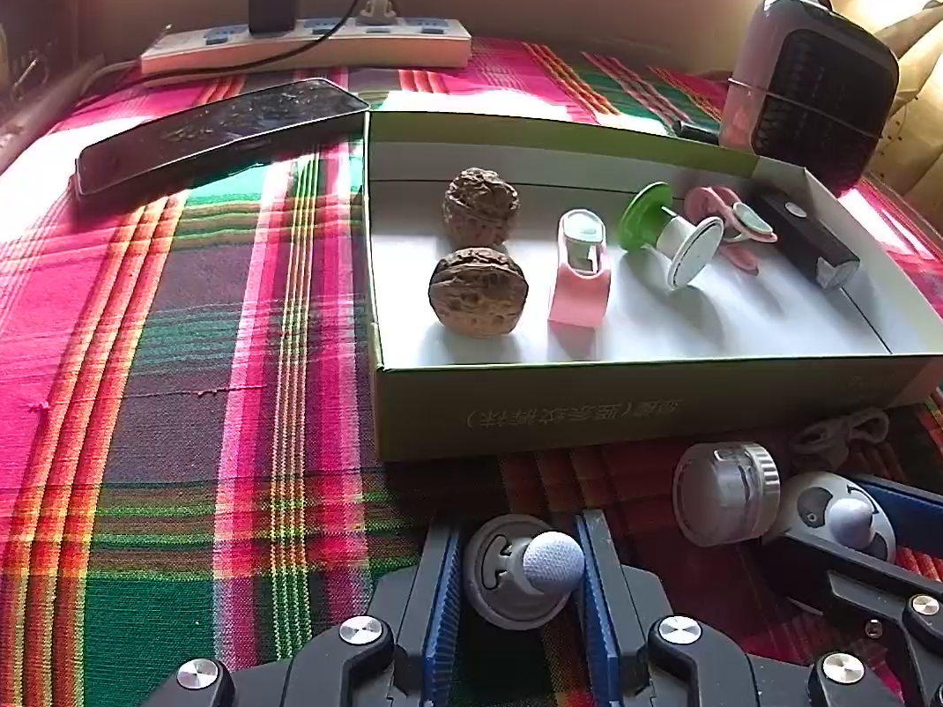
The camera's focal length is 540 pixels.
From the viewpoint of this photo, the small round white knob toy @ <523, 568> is 10 cm away.
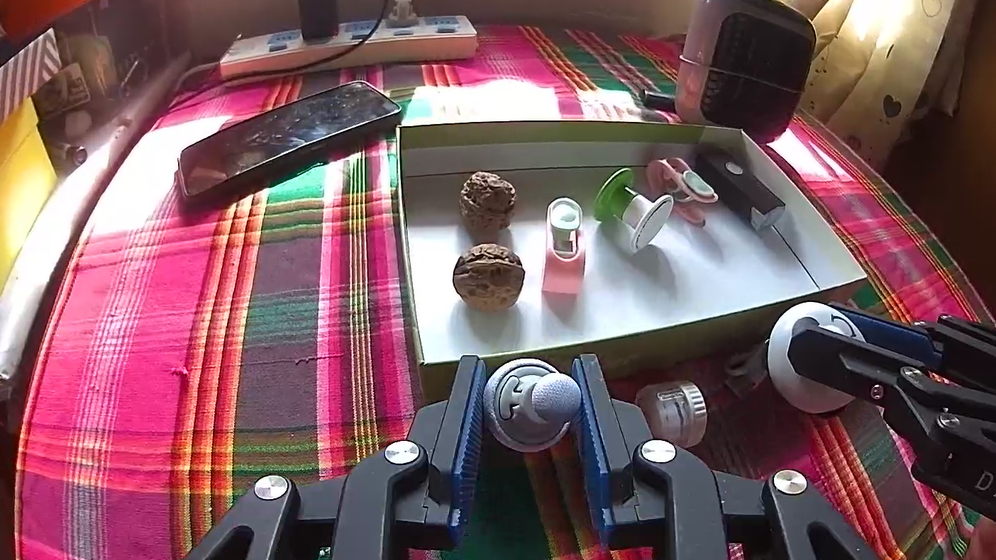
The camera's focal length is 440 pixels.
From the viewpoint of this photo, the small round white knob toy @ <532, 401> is 10 cm away.
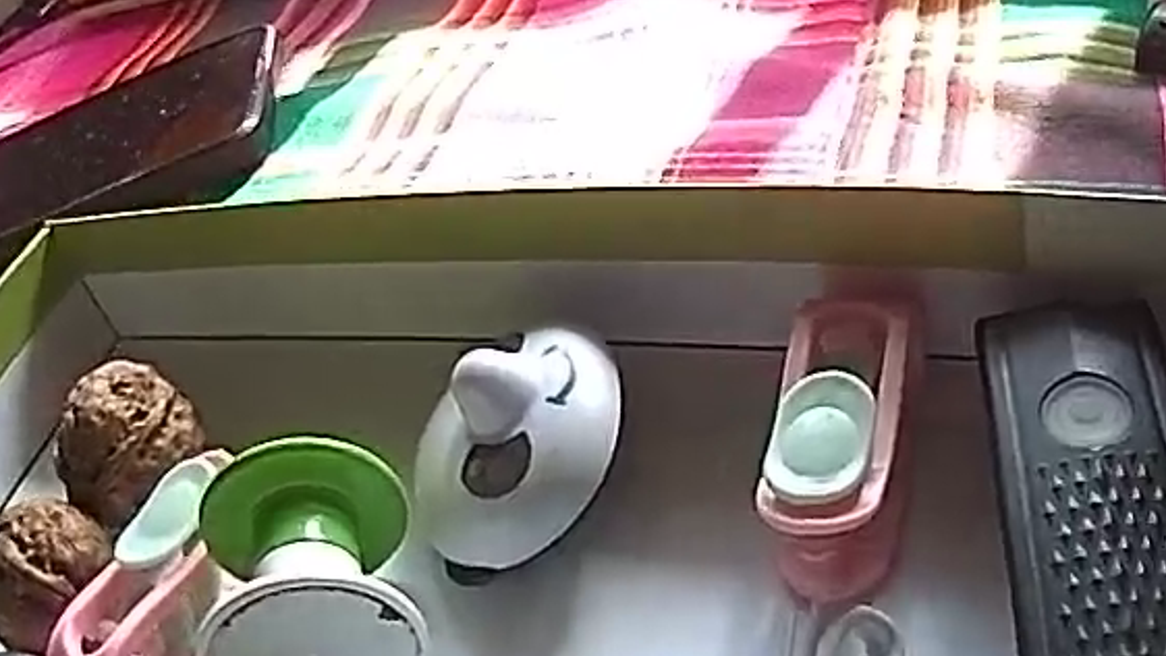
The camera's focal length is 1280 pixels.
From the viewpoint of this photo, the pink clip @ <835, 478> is 17 cm away.
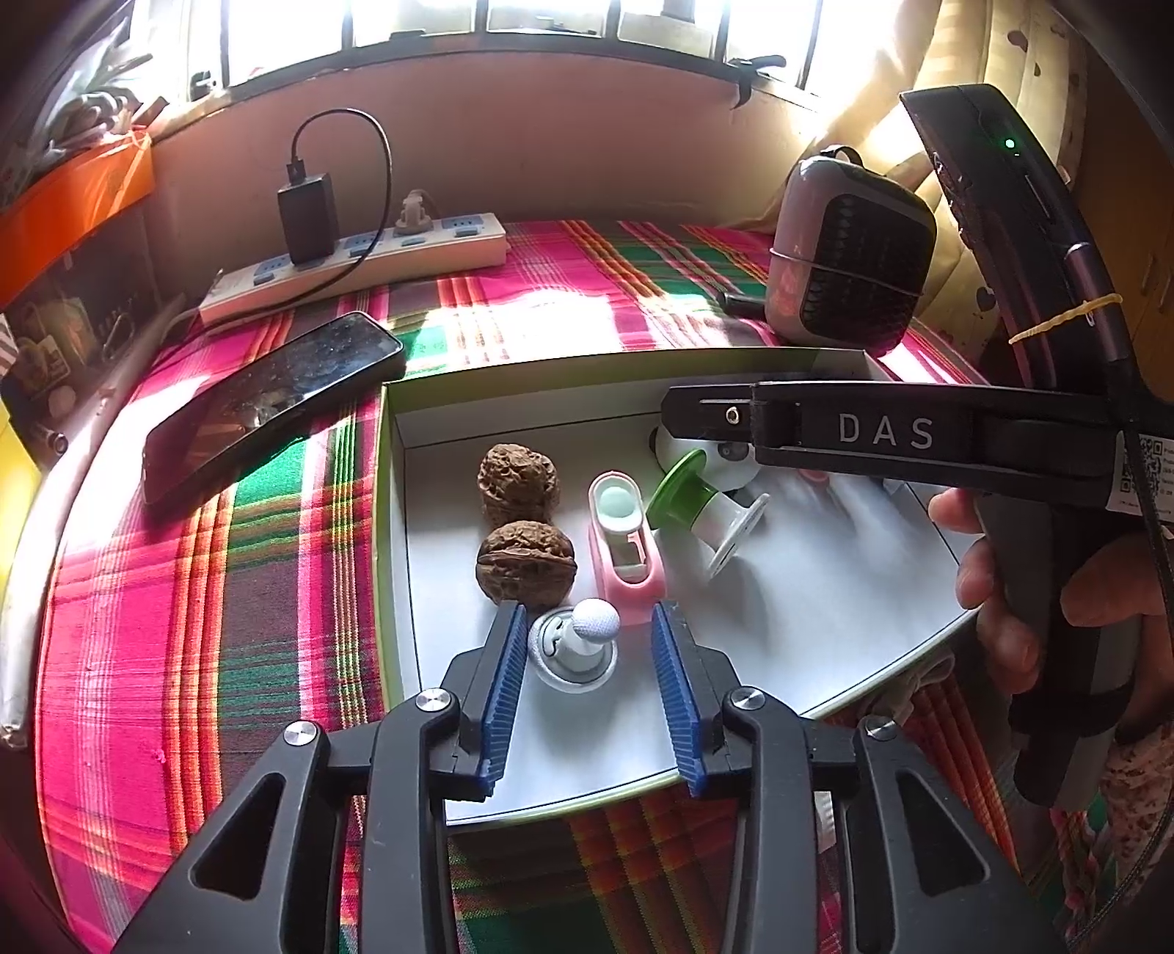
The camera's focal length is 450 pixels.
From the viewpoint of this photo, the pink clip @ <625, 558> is 13 cm away.
